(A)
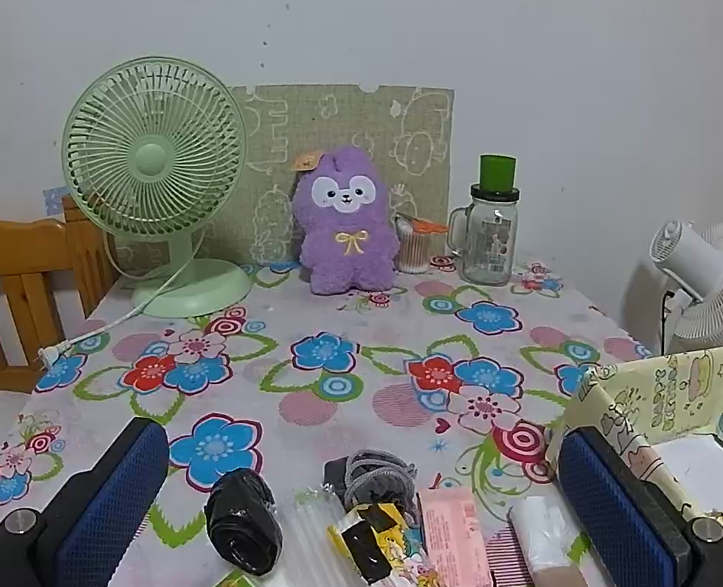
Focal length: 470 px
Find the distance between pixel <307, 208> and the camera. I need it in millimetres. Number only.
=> 658
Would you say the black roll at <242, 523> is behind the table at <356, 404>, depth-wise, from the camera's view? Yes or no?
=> No
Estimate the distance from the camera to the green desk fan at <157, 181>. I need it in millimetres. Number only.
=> 471
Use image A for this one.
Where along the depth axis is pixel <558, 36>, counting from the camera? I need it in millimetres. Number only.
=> 683
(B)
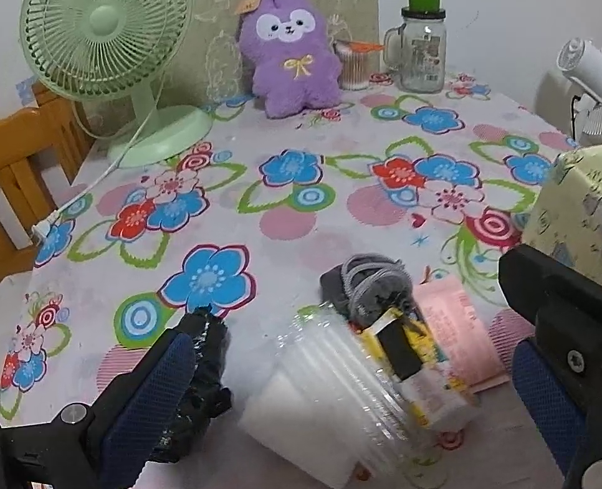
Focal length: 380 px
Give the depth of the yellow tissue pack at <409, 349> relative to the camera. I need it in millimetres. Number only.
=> 194
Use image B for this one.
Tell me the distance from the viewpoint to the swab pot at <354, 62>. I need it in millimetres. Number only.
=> 577
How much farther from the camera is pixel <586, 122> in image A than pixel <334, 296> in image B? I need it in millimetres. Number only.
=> 495
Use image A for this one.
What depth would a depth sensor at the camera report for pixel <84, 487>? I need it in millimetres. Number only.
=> 76
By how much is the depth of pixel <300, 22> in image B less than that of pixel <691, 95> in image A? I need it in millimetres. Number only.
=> 237
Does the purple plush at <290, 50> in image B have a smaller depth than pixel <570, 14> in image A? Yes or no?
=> Yes
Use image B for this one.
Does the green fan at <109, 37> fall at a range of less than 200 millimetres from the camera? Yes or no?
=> No
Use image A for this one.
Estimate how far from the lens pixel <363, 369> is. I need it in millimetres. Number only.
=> 485
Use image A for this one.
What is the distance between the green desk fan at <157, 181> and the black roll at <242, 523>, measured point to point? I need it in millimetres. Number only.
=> 387
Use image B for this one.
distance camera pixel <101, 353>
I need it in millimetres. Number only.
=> 274
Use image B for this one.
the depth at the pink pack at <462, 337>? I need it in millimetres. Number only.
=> 234
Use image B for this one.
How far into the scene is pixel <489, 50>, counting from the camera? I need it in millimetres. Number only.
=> 683
